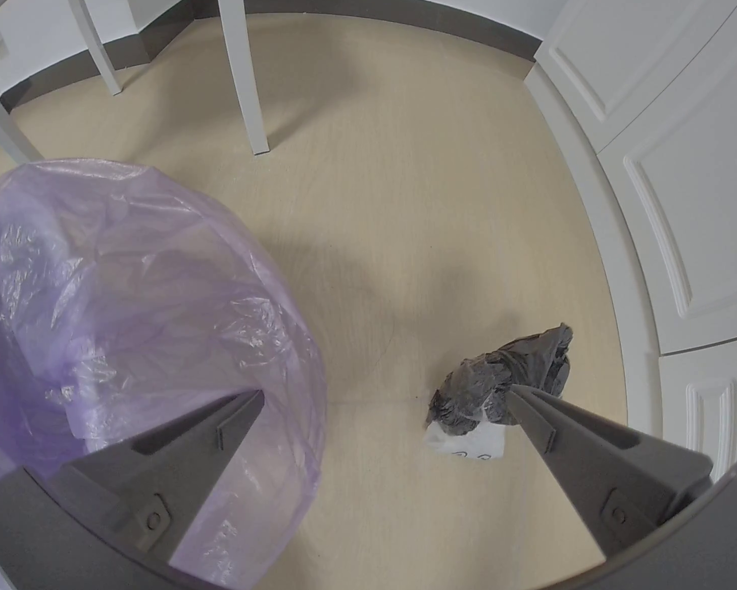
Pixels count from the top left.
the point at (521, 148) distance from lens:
18 inches
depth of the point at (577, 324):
14 inches
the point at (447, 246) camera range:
14 inches
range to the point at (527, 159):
18 inches
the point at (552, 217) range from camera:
16 inches
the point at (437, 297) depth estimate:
14 inches
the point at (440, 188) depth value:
15 inches
